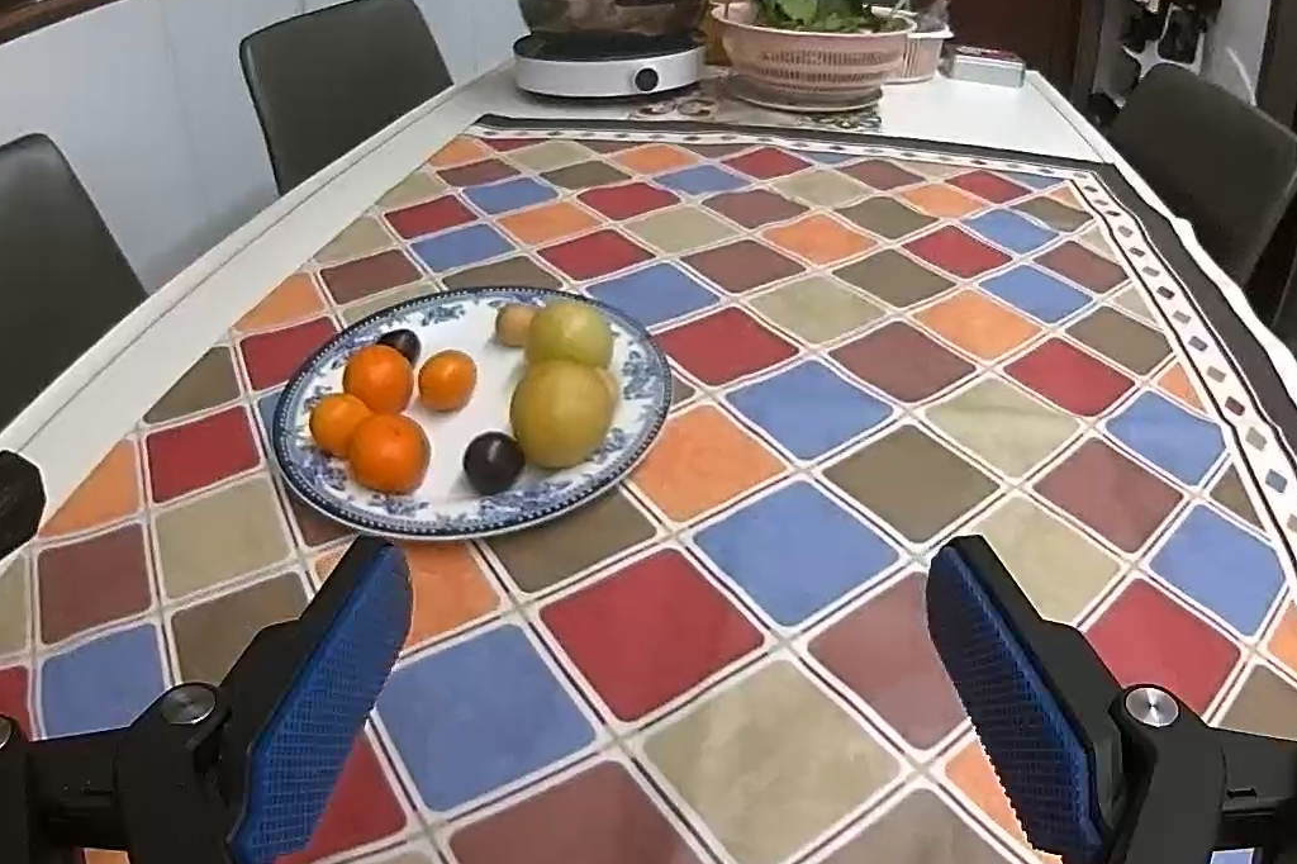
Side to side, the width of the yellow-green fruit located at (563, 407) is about 4.7 centimetres.
